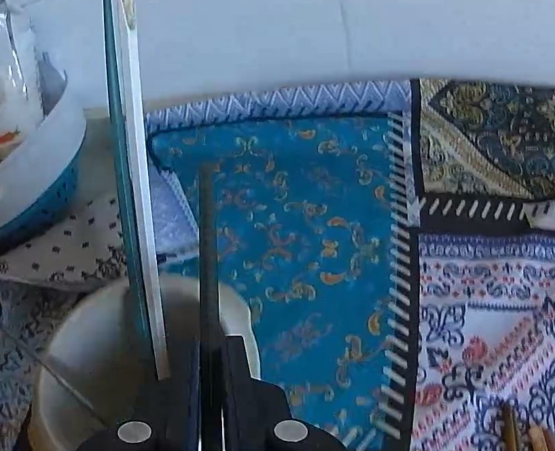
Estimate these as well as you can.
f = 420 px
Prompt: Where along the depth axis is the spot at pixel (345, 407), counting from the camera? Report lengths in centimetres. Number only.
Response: 21

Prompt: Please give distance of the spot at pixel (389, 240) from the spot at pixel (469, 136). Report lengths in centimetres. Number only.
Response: 12

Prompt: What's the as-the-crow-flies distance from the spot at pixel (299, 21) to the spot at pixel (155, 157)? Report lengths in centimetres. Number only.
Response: 16

